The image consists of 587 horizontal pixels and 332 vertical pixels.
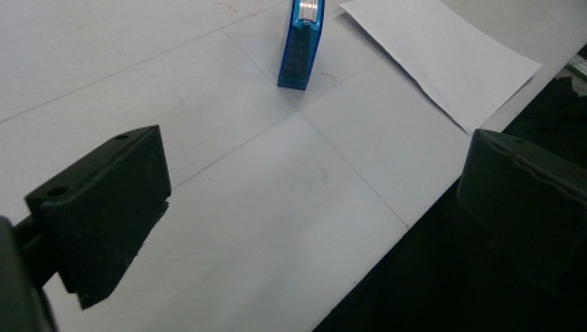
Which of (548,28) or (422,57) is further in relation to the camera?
(548,28)

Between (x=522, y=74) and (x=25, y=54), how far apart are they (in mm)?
377

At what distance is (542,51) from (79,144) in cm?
38.9

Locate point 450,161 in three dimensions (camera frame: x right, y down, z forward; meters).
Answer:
(0.111, -0.003, 0.209)

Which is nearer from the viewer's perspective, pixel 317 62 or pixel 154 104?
pixel 154 104

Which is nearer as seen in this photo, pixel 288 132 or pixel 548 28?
pixel 288 132

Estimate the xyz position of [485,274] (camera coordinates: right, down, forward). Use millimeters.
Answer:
(132, 75, 203)

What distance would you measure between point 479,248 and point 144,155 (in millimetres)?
229

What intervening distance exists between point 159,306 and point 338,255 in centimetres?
9.4

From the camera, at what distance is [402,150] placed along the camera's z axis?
205mm

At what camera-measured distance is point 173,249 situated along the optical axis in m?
0.153

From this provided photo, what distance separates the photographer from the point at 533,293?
0.642ft

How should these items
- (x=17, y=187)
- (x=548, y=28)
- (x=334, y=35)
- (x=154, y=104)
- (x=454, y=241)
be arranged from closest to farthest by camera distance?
(x=17, y=187) → (x=154, y=104) → (x=454, y=241) → (x=334, y=35) → (x=548, y=28)

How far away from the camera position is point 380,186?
7.49 inches

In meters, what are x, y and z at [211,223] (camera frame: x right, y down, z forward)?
(-0.044, 0.032, 0.163)

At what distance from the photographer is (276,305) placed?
5.91 inches

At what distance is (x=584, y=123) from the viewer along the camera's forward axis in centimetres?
32.1

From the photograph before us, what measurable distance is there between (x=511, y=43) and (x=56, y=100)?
14.62 inches

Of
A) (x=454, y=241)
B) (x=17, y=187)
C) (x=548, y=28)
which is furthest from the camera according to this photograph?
(x=548, y=28)

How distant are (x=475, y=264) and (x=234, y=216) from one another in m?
0.170

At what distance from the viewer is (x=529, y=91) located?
25.5 centimetres

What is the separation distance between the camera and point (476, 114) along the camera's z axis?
0.230 m

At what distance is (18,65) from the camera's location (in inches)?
7.32
